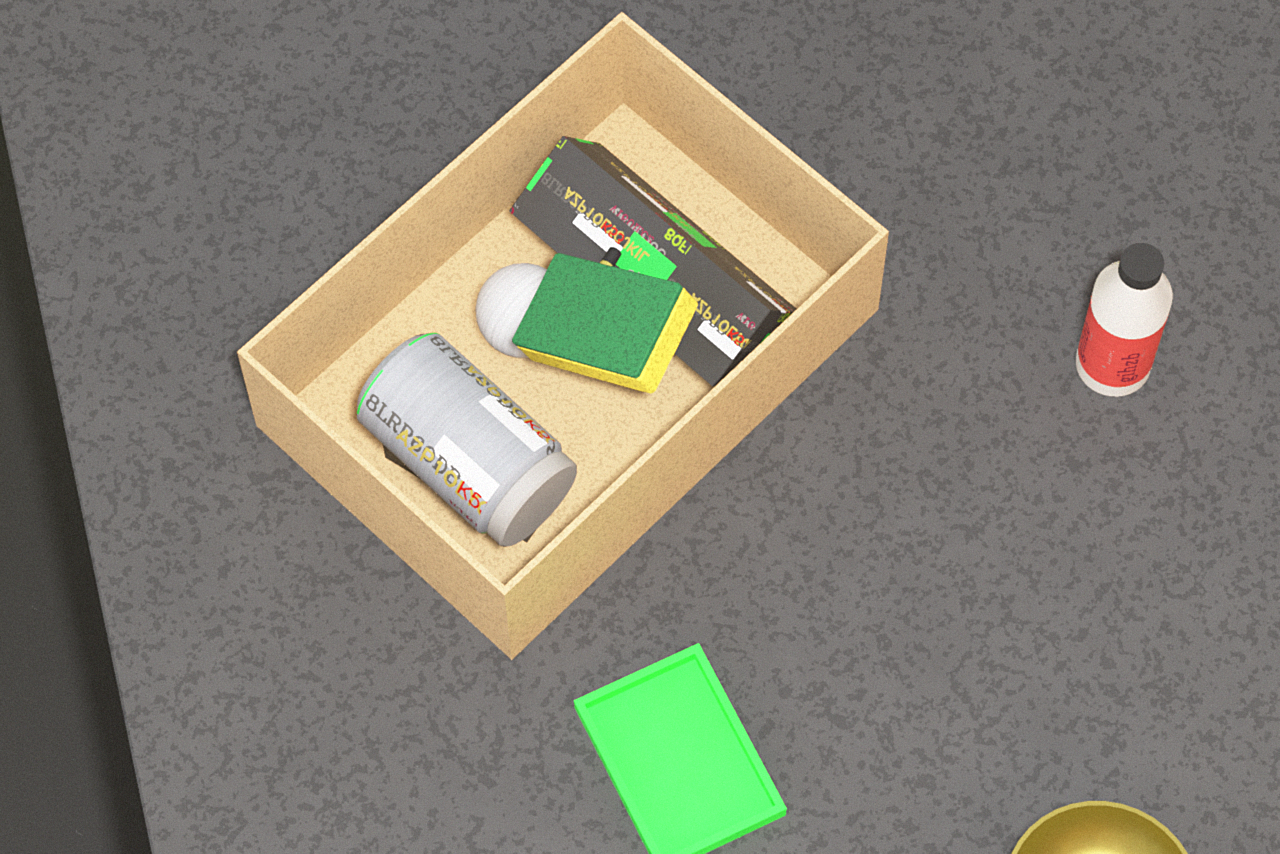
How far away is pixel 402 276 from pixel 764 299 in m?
0.267

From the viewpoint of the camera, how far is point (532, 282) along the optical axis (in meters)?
2.330

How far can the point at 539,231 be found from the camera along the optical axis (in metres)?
2.357

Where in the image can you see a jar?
[466, 438]

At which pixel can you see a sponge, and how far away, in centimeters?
(605, 322), 224.6 centimeters

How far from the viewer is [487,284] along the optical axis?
2342 mm

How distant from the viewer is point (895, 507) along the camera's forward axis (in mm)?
2331

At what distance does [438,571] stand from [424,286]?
0.814ft

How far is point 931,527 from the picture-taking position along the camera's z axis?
2.324 m

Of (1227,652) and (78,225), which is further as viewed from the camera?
(78,225)

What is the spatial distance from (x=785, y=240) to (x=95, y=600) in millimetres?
918

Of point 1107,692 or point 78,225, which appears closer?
point 1107,692

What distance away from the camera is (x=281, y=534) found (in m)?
2.324

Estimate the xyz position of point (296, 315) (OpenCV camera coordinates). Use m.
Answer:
(-0.239, -0.077, 2.274)

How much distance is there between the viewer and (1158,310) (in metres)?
2.265

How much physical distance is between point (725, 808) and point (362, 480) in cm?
33.4

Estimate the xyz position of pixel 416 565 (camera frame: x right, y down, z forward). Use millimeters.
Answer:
(-157, 97, 2297)

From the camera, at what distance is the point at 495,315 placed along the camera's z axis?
7.640ft
